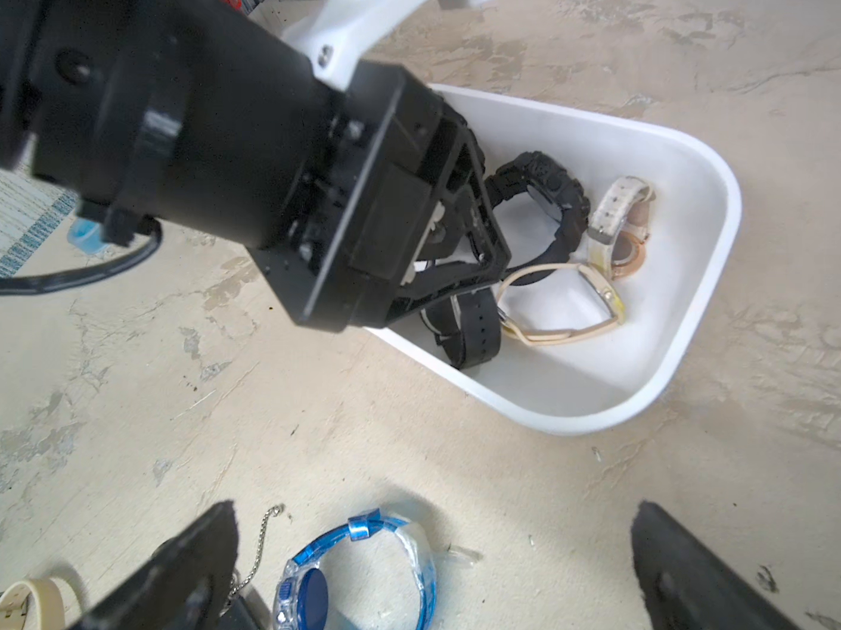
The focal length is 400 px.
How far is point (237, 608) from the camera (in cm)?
22.2
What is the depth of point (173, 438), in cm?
29.9
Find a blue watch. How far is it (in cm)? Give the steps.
Position in the image: (301, 593)
Edges: (278, 586), (435, 586)
Size in the image = 435 - 278 = 157 px
Actual size ~ 7.6 cm
Depth = focal length * actual size / size in the image = 400 * 7.6 / 157 = 19.4 cm
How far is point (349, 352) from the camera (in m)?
0.29
